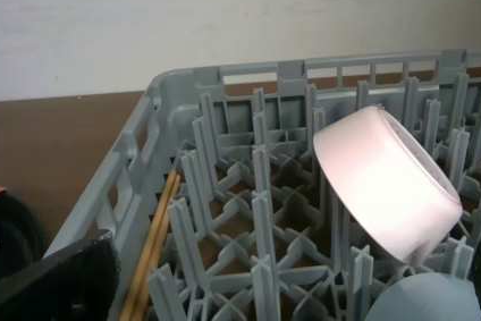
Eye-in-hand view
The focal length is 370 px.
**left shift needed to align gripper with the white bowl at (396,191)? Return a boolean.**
False

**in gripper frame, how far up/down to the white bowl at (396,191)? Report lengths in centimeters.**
down: 6.1

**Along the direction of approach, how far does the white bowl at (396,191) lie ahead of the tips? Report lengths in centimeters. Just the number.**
11.0

